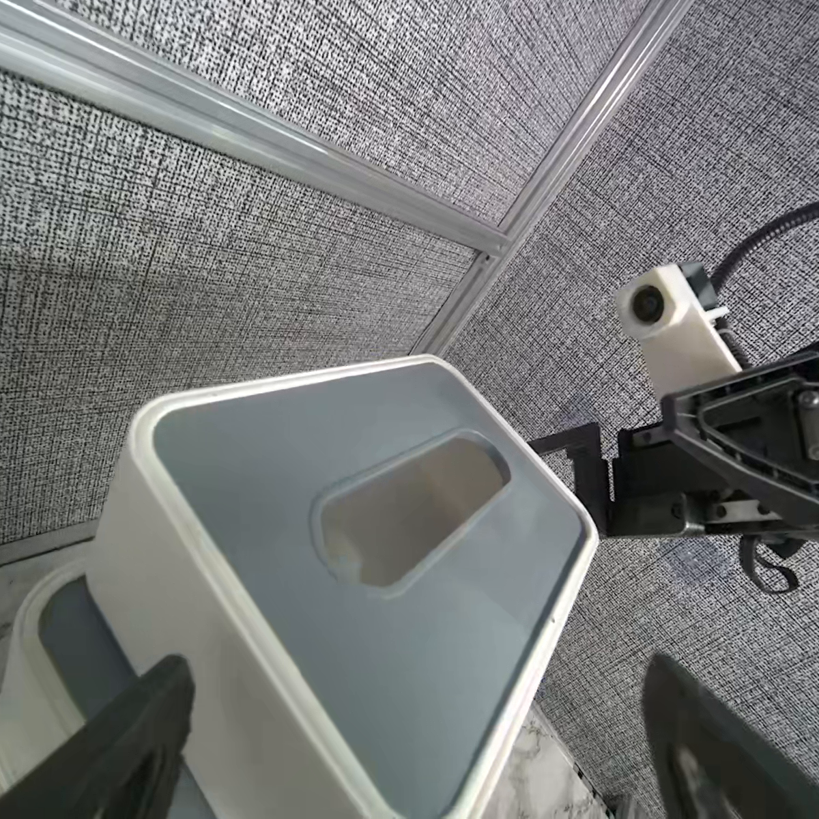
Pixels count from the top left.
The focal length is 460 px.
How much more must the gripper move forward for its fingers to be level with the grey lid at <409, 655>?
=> Still 0.7 inches.
